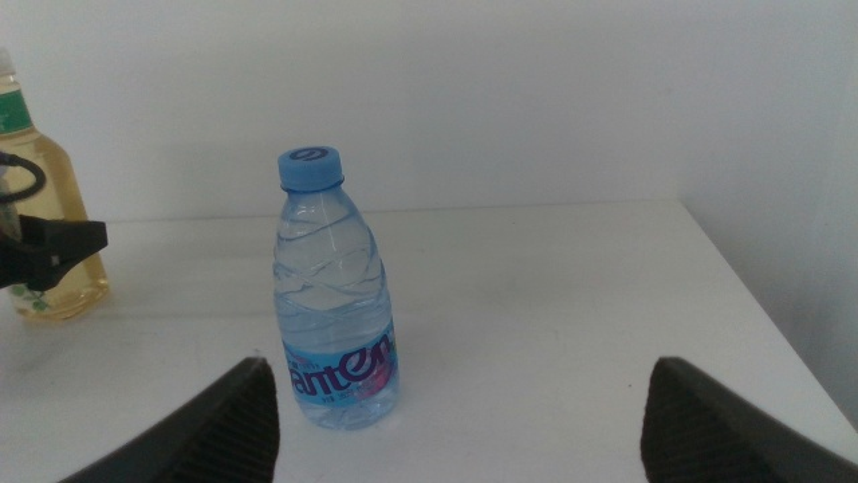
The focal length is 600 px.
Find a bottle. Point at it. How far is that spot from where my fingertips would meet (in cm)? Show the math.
Where the fingertips would meet: at (457, 408), depth ≈ 11.9 cm
Bottle: at (331, 297), depth ≈ 32.4 cm
Ahead = object depth - fingertip depth = 32.4 - 11.9 = 20.5 cm
Right of the fingertips ≈ -5.5 cm
Down from the fingertips ≈ -0.4 cm
Distance = sqrt(ahead^2 + right^2 + down^2) = sqrt(20.5^2 + (-5.5)^2 + (-0.4)^2) = 21.2 cm
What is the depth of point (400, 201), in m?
0.65
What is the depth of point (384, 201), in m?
0.65
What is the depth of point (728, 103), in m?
0.58
